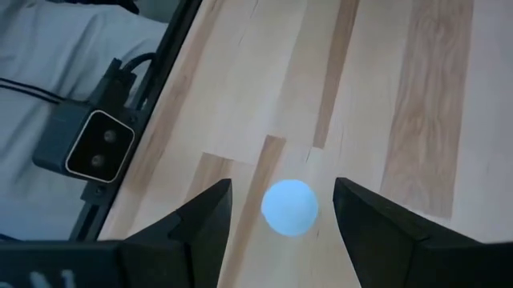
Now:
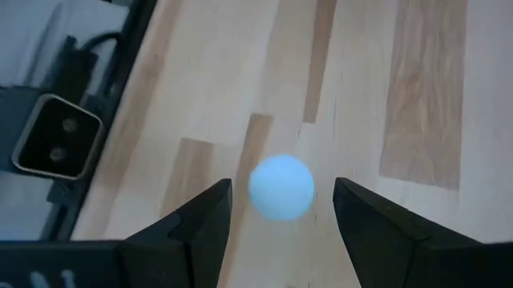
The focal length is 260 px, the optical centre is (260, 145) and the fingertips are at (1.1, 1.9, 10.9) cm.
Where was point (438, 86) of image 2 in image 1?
[438, 122]
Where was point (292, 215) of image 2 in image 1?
[297, 231]
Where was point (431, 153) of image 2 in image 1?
[427, 183]
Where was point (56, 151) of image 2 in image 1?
[96, 158]
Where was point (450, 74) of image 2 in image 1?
[449, 112]
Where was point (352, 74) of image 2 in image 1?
[360, 104]
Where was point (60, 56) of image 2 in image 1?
[106, 76]
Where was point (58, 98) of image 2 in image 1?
[103, 112]
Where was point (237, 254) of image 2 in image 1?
[244, 263]
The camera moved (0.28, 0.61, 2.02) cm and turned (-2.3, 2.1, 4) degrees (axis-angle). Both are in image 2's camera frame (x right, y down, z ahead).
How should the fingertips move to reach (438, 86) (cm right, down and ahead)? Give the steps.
Match in image 1: (438, 122)
Lens distortion: small
Without the rotation = (438, 122) rotated by (2.3, -2.1, -4) degrees = (423, 100)
Parallax in x = 423 - 438 = -15 px
Pixels from centre = 423 - 260 = 163 px
Depth = (focal length * move right - pixels from centre * move ahead) / parallax = (260 * 0.28 - 163 * 2.02) / (-15) = (72.8 - 329.26) / (-15) = -256.46 / (-15) = 17.1 cm
Right of the camera ≈ 11.9 cm
Down from the camera ≈ -3.9 cm
From the fingertips = (right, down, depth) - fingertips = (11.9, -3.9, 17.1) - (1.1, 1.9, 10.9) = (10.8, -5.8, 6.2) cm
Between the fingers? no
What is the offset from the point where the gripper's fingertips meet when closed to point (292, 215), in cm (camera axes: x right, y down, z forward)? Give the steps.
Match in image 1: (297, 231)
Lens distortion: small
Without the rotation = (297, 231) rotated by (2.3, -2.1, -4) degrees = (292, 217)
Parallax in y = 217 - 215 = 2 px, too small to triangulate
Depth by eye ≈ 10.0 cm
Right of the camera = (x - centre x) * depth / focal length = (292 - 260) * 10.0 / 260 = 1.2 cm
Down from the camera = (y - centre y) * depth / focal length = (215 - 145) * 10.0 / 260 = 2.7 cm
From the fingertips = (right, down, depth) - fingertips = (1.2, 2.7, 10.0) - (1.1, 1.9, 10.9) = (0.1, 0.8, -0.9) cm
Between the fingers? yes
